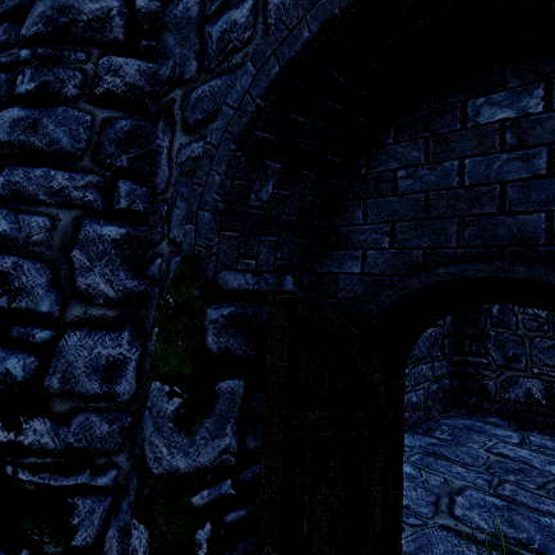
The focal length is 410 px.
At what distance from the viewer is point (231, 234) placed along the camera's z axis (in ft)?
8.71

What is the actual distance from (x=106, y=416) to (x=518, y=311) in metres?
8.28

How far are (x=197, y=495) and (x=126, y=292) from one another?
1.47m

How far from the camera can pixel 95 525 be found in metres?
2.92

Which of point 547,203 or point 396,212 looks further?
point 396,212

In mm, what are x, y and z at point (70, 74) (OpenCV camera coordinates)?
(-1690, -1679, 3302)

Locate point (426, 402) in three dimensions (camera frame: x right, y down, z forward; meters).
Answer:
(3.02, 2.46, 8.30)

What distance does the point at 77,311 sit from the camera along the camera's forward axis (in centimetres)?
313

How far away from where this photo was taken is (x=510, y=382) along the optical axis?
8.55 metres

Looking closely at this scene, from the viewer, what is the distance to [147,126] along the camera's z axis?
3.29 m

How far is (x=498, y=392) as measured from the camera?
8.74 meters

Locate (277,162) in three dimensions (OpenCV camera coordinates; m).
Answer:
(0.01, -0.77, 2.64)

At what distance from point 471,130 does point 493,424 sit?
7713mm

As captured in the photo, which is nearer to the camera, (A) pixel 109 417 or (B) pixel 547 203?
(B) pixel 547 203

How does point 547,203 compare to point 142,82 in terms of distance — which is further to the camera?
point 142,82

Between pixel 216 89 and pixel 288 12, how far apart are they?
781 millimetres

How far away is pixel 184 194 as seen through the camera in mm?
2898

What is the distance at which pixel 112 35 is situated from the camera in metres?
3.28

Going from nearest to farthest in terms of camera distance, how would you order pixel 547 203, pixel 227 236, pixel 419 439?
pixel 547 203
pixel 227 236
pixel 419 439

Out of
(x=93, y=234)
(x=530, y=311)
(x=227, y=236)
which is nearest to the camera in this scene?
(x=227, y=236)

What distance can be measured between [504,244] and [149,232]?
2497mm

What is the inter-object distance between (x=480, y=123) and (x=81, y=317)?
10.1 ft

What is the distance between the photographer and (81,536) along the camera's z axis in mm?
2911
